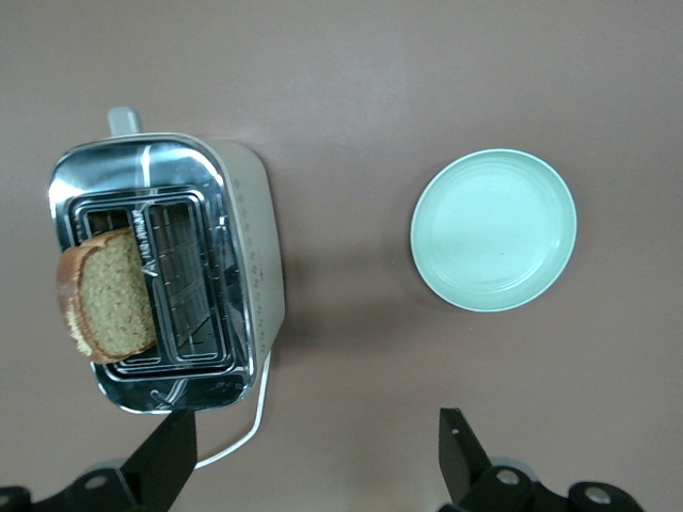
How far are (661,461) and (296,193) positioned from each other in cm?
64.2

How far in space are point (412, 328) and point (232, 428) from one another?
294 millimetres

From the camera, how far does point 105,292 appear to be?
1.082 ft

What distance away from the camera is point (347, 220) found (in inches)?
20.37

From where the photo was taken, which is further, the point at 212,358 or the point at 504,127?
the point at 504,127

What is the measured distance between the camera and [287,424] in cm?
58.6

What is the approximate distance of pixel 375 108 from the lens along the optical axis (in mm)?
486

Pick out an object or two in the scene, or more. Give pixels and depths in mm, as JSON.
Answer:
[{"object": "silver toaster", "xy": [250, 245], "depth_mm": 377}, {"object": "mint-green plate", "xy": [492, 229], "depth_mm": 514}]

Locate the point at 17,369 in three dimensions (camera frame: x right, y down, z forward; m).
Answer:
(-0.456, 0.152, 0.571)

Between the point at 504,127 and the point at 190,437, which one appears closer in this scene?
the point at 190,437

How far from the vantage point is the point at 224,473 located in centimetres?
60.7

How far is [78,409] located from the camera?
23.02 inches

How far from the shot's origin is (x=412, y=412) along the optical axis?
579mm

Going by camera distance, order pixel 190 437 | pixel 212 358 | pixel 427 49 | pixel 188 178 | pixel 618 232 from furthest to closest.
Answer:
pixel 618 232 > pixel 427 49 > pixel 212 358 > pixel 188 178 > pixel 190 437

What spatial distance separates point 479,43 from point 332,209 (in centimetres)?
25.5

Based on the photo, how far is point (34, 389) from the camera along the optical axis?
1.898 ft

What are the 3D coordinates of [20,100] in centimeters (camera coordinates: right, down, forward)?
(-38.7, -19.1, 48.9)

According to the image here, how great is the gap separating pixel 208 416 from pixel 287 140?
0.396m
